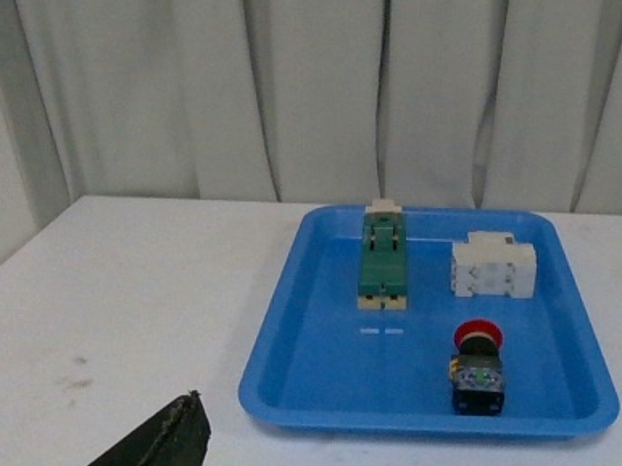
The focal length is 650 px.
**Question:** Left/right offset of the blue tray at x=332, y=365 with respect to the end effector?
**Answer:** left: 6.1 centimeters

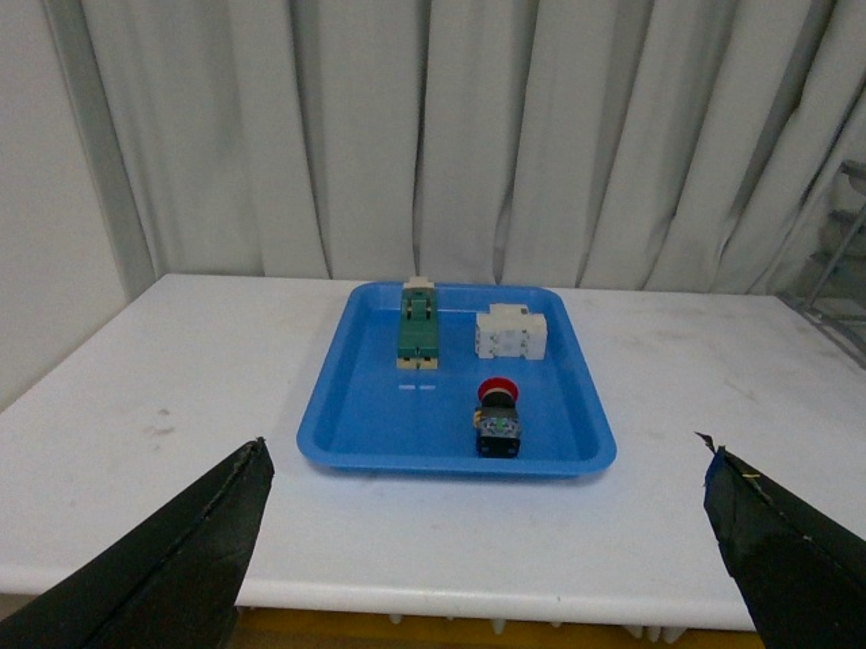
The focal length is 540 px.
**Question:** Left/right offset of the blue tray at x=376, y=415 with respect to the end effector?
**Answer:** left: 6.1 centimeters

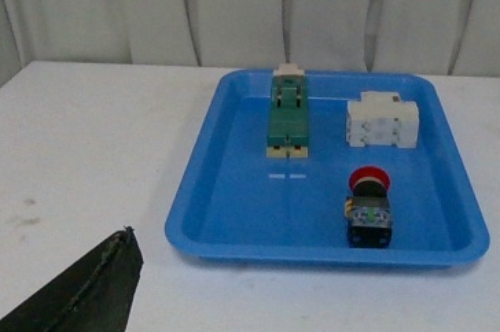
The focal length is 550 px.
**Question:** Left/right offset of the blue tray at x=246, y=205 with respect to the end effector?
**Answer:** left: 6.1 centimeters

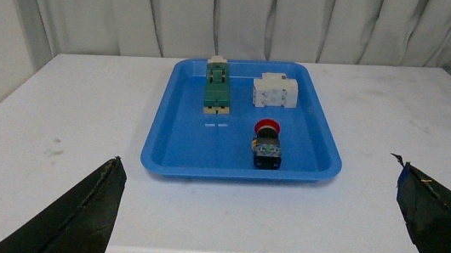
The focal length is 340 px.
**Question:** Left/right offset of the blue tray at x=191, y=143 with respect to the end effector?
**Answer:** left: 6.1 centimeters

